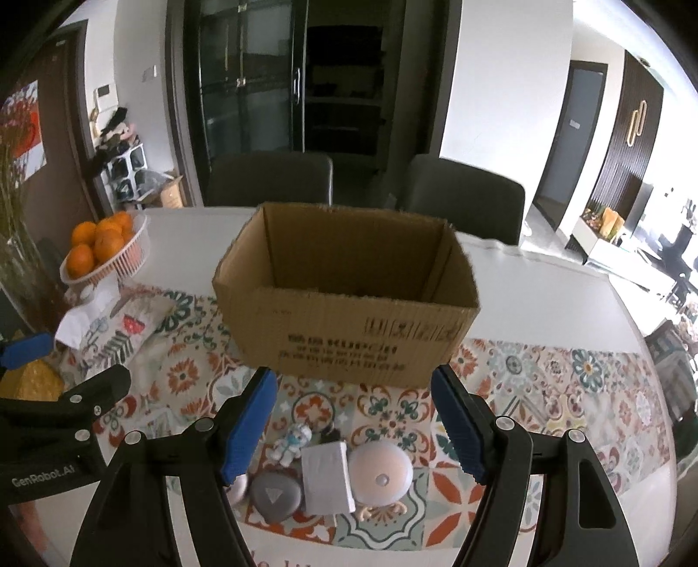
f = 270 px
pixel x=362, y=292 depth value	15.6 inches
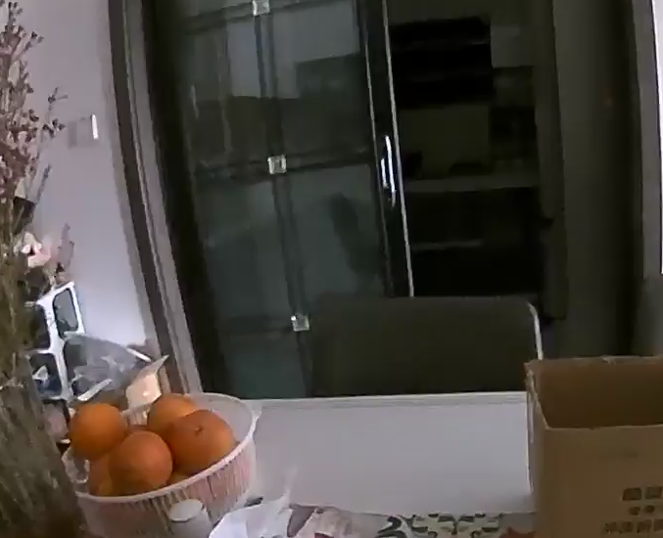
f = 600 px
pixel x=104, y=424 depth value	27.1 inches
